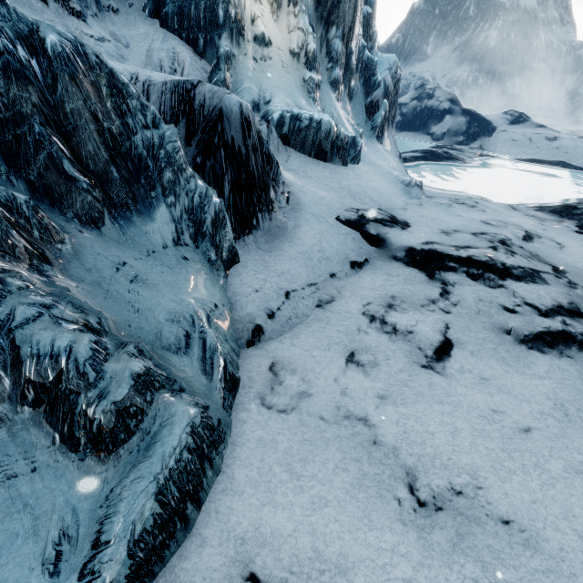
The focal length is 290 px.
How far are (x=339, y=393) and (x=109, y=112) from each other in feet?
16.9

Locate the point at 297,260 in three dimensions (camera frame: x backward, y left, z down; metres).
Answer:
(-6.70, -0.14, -0.70)

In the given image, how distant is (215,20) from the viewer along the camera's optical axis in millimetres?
10539

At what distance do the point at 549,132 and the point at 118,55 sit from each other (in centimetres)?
4643

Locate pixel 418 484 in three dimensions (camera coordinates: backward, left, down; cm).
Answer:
(-327, -142, 216)

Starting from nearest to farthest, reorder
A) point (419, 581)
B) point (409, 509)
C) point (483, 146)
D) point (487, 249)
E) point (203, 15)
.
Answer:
point (419, 581), point (409, 509), point (487, 249), point (203, 15), point (483, 146)

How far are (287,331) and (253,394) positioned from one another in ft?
4.53

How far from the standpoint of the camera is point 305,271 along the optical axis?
6.47 metres

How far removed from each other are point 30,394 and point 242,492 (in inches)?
86.6

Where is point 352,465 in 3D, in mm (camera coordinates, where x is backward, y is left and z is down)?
(-3406, -708, 2038)

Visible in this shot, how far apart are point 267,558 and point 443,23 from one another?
10481cm

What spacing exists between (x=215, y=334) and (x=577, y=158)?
43.9m

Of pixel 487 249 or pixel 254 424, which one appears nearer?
pixel 254 424

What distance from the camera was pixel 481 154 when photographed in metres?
30.2

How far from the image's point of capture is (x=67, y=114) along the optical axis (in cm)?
371

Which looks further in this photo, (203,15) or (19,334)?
(203,15)

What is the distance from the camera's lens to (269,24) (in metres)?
11.8

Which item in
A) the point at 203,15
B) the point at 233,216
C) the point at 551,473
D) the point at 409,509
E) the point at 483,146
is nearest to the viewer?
the point at 409,509

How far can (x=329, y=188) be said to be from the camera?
32.3 feet

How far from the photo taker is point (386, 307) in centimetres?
577

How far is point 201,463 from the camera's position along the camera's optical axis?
2.92 meters

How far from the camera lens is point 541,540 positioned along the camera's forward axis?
115 inches

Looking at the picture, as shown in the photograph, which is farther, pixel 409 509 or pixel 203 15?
pixel 203 15
